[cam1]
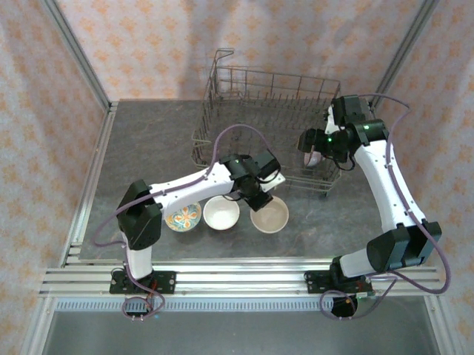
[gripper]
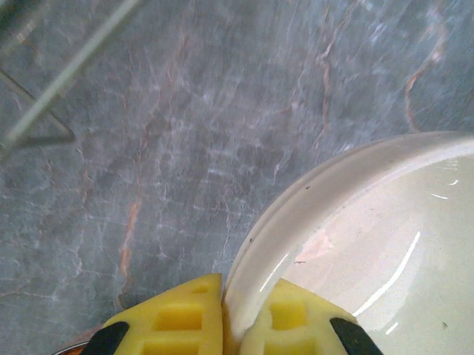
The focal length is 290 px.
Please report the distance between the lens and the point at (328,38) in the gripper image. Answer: I'd say 19.1 centimetres.
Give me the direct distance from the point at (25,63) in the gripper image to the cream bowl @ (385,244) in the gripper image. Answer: About 22.0 centimetres, straight-line.
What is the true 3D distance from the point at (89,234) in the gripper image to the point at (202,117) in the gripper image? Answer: Around 10.8 centimetres, point to point.
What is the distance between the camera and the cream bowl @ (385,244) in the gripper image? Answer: It's 11.6 centimetres away.
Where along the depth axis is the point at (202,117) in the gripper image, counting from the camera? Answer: Approximately 19.1 centimetres.
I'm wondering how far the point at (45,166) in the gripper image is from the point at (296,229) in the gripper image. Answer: 18.2 centimetres
